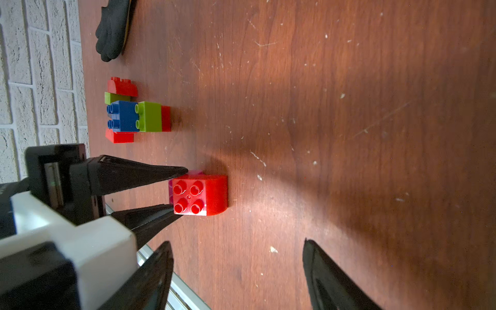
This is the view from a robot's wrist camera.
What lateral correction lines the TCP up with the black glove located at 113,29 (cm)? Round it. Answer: 20 left
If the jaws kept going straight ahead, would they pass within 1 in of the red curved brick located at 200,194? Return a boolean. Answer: false
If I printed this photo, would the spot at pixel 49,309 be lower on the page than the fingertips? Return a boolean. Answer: true
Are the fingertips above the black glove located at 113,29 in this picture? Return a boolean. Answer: false
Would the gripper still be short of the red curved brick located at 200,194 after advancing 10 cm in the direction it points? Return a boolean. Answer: false
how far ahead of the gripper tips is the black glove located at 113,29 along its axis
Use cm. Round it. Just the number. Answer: 27
